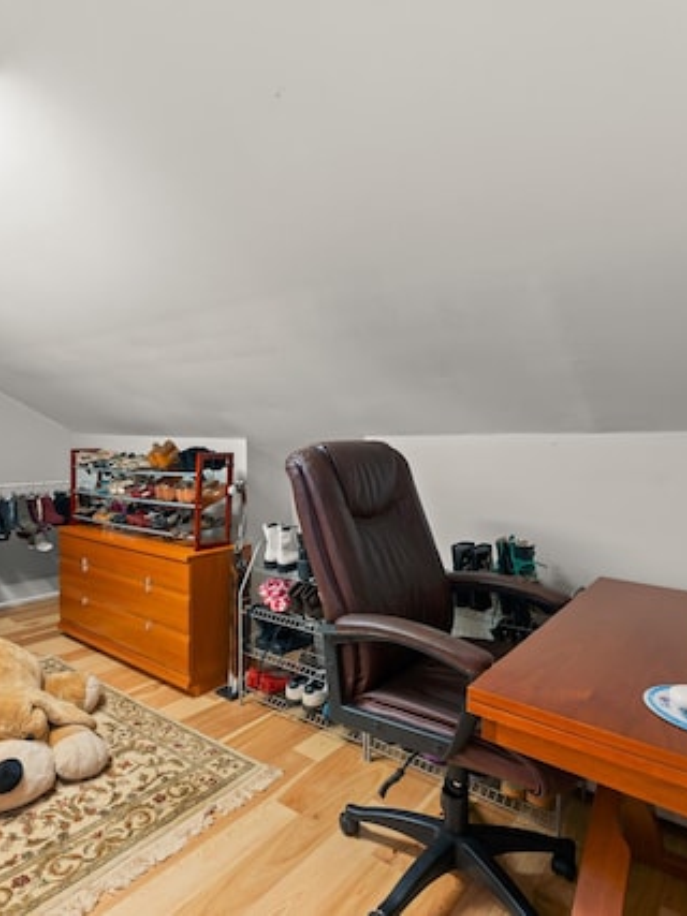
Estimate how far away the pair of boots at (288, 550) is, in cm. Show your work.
Edge pixels: (286, 524), (286, 574)
Actual size ≈ 22.2 cm
Size in pixels = 574 − 524 = 50 px
Focal length ≈ 580 px
Distance = focal length × actual size ÷ size in pixels = 580 × 22.2 ÷ 50 = 257.5 cm
